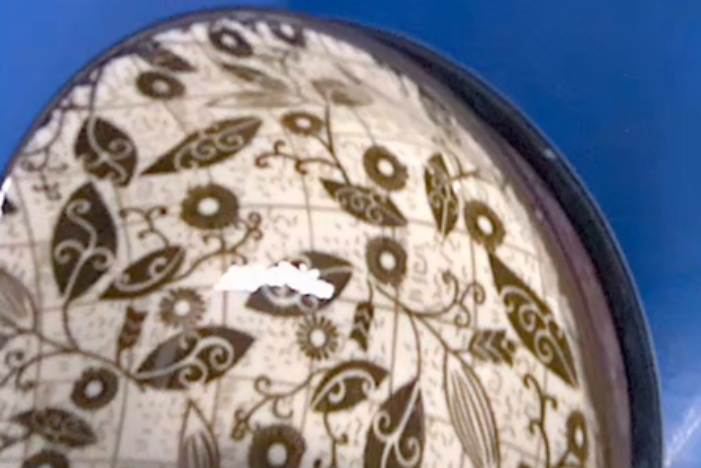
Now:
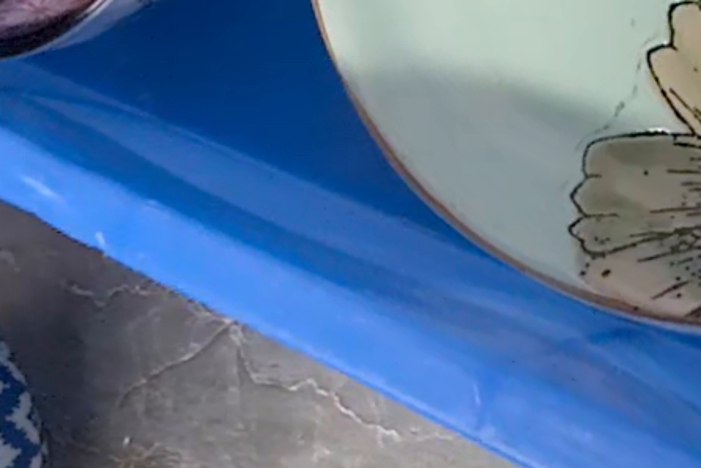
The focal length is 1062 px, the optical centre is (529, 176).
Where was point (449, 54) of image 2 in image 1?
out of view
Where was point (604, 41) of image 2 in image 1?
out of view
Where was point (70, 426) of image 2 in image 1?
out of view
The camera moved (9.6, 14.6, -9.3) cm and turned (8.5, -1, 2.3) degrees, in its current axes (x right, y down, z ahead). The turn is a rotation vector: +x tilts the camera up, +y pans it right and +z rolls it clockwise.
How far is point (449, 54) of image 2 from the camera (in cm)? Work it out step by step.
Match in image 1: out of view, so can't triangulate
Depth ≈ 23.3 cm
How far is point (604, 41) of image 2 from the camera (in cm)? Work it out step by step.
Match in image 1: out of view, so can't triangulate
Depth ≈ 22.7 cm
